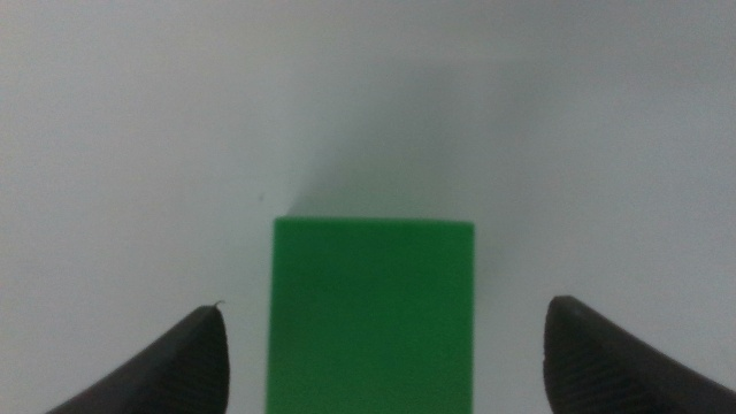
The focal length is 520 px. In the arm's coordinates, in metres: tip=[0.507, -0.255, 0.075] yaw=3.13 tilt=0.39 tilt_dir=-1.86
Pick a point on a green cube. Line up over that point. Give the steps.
Green cube: pixel (373, 311)
Where the gripper would land: (383, 323)
Error right in the picture ≈ -0.002 m
Error up in the picture ≈ 0.003 m
Picture right, in the arm's axes = (cos(yaw), sin(yaw)) = (cos(3.13), sin(3.13)) = (-1.000, 0.012)
Picture up, in the arm's axes = (-sin(yaw), cos(yaw)) = (-0.012, -1.000)
Move = error right × picture right + error up × picture up = -0.002 × (-1.000, 0.012) + 0.003 × (-0.012, -1.000) = (0.002, -0.003) m
New position = tip + move = (0.507, -0.255) + (0.002, -0.003) = (0.509, -0.258) m
Distance to move = √(0.002² + (-0.003)²) = 0.004 m
Lined up before the move (within 0.02 m)? 0.004 < 0.02, so yes
